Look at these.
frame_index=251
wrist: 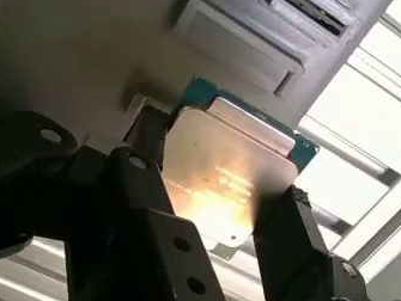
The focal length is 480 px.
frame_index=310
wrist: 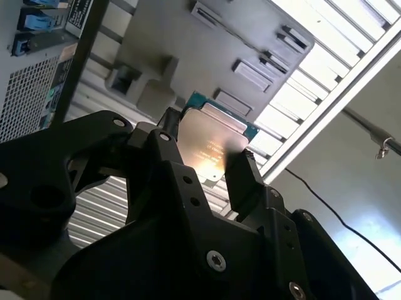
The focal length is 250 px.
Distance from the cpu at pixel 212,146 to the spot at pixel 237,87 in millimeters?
238 mm
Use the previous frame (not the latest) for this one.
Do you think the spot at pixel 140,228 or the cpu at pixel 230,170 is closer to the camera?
the spot at pixel 140,228
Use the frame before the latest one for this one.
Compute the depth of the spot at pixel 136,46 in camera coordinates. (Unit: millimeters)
214 mm
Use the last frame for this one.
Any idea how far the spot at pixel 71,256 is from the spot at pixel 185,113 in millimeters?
87 mm
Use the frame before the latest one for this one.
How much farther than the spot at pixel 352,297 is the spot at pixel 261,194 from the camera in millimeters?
37 mm
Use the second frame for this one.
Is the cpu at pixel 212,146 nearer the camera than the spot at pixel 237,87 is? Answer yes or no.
yes
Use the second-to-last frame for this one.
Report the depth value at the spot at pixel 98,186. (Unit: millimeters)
111 mm
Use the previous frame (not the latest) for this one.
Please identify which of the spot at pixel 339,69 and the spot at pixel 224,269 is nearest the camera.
the spot at pixel 339,69
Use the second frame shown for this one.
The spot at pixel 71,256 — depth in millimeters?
58 mm
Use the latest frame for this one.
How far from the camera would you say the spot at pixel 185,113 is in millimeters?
130 mm
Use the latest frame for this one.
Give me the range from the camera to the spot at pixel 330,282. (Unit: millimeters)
89 mm
